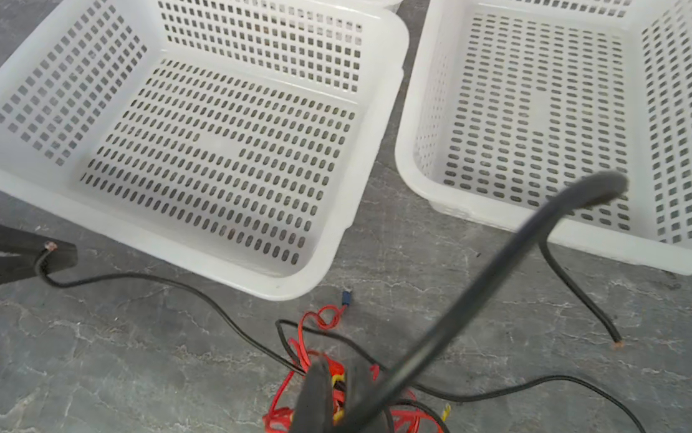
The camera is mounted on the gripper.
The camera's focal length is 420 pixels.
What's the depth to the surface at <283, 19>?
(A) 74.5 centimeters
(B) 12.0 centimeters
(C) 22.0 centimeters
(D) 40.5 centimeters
D
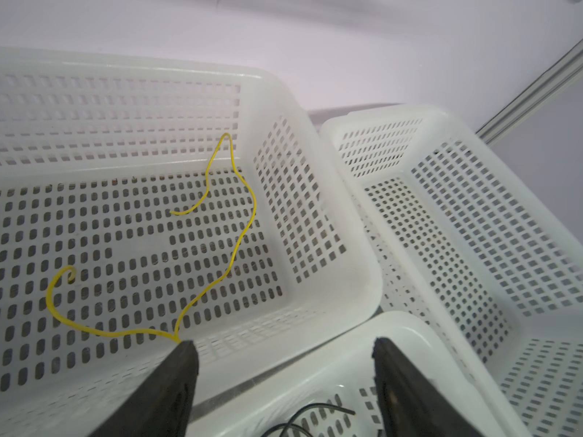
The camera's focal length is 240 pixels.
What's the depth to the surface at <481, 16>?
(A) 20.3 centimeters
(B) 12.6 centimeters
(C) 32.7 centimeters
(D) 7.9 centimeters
C
